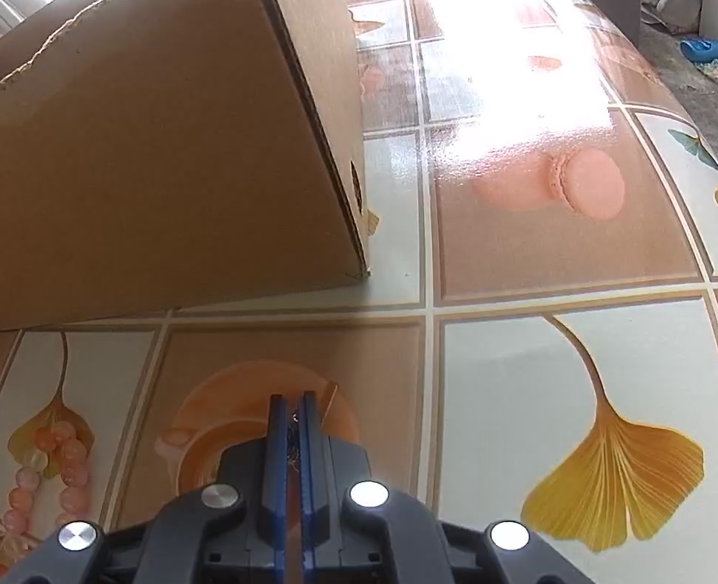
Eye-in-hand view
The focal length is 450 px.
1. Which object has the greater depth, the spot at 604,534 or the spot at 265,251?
the spot at 265,251
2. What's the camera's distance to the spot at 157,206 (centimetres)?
12.2cm
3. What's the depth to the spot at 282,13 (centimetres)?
8.2cm
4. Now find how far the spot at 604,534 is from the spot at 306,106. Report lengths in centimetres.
12.9cm
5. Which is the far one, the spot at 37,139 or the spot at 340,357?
the spot at 340,357
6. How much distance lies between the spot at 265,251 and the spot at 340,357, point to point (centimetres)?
4.1cm
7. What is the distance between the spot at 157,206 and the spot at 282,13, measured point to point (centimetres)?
6.9cm
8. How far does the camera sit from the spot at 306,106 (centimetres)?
10.0cm
